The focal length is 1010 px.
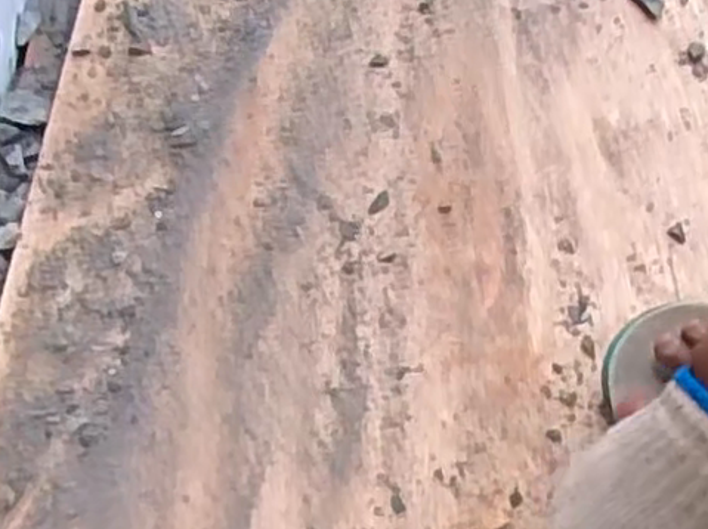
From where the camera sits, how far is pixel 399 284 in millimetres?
600

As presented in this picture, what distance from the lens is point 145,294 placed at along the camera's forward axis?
59.2cm

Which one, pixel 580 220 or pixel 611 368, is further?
pixel 580 220

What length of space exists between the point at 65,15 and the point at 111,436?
0.312 meters

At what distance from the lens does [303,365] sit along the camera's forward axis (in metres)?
0.578

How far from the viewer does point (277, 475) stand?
0.546 m

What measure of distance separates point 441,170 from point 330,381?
0.158 metres

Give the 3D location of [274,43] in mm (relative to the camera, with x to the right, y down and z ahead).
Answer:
(-55, -153, 685)

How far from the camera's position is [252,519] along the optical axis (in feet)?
1.750

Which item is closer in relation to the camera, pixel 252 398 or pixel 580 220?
pixel 252 398

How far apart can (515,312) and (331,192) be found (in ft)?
0.446

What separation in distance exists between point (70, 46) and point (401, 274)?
27.8 cm

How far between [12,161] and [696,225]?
1.415 feet

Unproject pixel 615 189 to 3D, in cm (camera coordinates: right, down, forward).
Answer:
(16.7, -4.8, 63.6)

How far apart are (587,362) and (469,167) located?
0.481 feet

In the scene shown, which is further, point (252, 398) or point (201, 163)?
point (201, 163)

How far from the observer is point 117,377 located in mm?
567

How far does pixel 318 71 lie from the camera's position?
26.69 inches

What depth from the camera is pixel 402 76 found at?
676 mm

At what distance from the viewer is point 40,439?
1.799 ft

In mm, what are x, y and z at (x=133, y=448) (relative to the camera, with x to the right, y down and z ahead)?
(-116, 96, 550)
